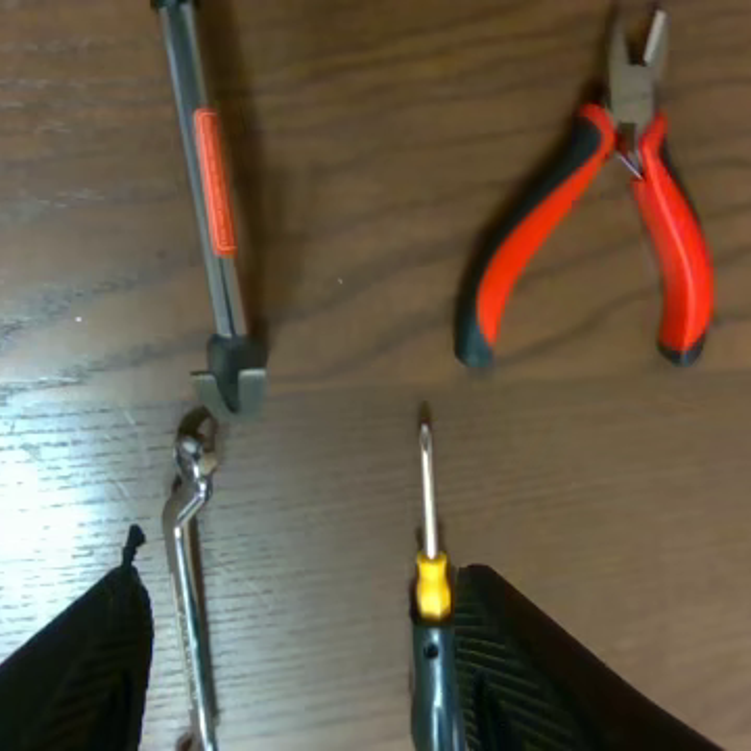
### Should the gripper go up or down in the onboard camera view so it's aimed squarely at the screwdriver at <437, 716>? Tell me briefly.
The answer is down.

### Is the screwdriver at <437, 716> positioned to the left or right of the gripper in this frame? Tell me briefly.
Right, judging by the image.

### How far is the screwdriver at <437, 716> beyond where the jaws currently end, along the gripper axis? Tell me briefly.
10.4 cm forward.

